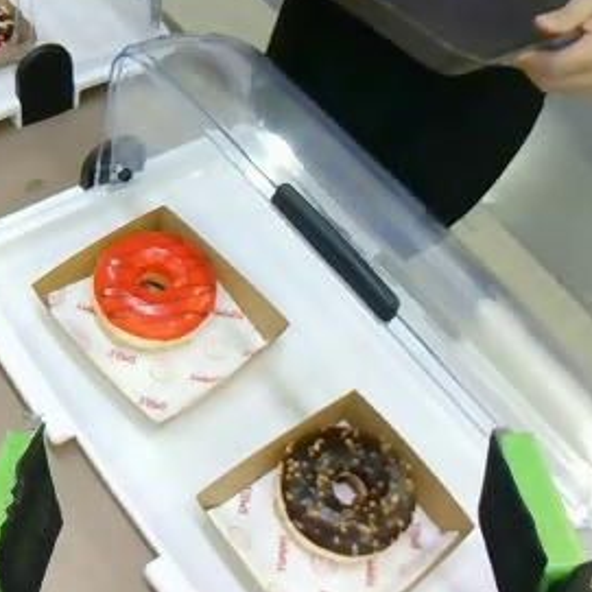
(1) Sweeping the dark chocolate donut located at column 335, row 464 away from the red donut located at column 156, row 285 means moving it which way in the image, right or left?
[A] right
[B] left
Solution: A
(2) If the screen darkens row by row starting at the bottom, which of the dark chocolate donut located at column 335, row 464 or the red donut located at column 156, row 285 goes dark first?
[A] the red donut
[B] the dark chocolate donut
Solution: B
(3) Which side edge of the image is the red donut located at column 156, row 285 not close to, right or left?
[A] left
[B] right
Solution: B
